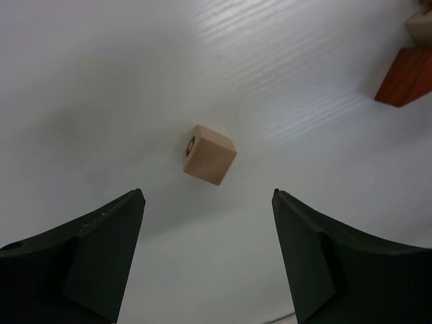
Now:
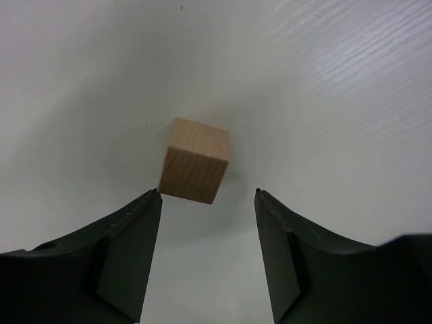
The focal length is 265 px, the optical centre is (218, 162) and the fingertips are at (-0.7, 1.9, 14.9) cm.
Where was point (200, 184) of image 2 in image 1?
[213, 169]
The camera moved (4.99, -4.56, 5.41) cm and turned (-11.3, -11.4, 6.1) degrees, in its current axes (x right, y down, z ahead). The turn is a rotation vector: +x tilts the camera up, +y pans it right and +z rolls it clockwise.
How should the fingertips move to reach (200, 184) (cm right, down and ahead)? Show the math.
In image 1: (213, 169)
Lens distortion: small
With the camera's turn undone = (213, 169) rotated by (11.3, 11.4, -6.1) degrees = (265, 114)
Parallax in y = 114 − 184 = -70 px
Pixels from centre = 114 − 162 = -48 px
Depth = (focal length × move down − pixels from centre × move ahead) ÷ parallax = (265 × (-4.56) − (-48) × 5.41) ÷ (-70) = (-1208.4 − (-259.68)) ÷ (-70) = -948.72 ÷ (-70) = 13.6 cm
Right of the camera = (x − centre x) × depth ÷ focal length = (200 − 218) × 13.6 ÷ 265 = -0.9 cm
Down from the camera = (y − centre y) × depth ÷ focal length = (184 − 162) × 13.6 ÷ 265 = 1.1 cm
Offset = (right, down, depth) − fingertips = (-0.9, 1.1, 13.6) − (-0.7, 1.9, 14.9) = (-0.2, -0.8, -1.3) cm
Would the fingertips close on that exact spot? maybe
